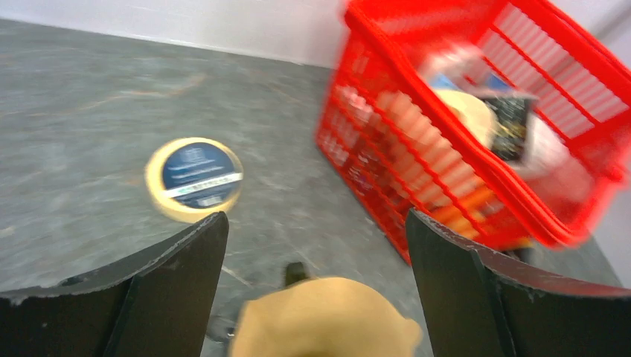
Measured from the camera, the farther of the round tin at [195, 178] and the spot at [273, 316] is the round tin at [195, 178].
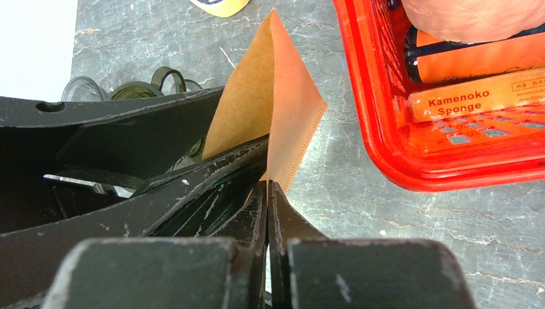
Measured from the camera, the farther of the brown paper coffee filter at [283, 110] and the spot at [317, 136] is the spot at [317, 136].
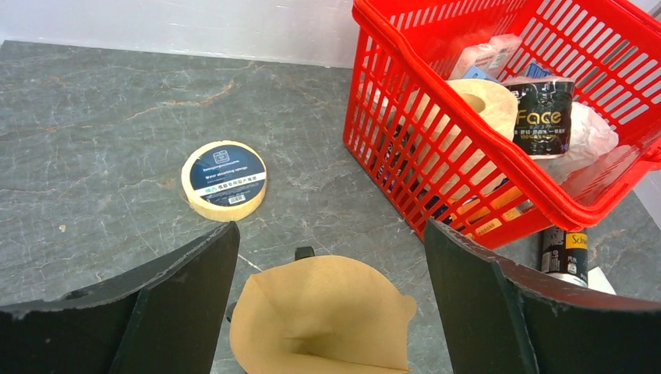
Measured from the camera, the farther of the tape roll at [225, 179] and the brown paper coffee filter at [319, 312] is the tape roll.
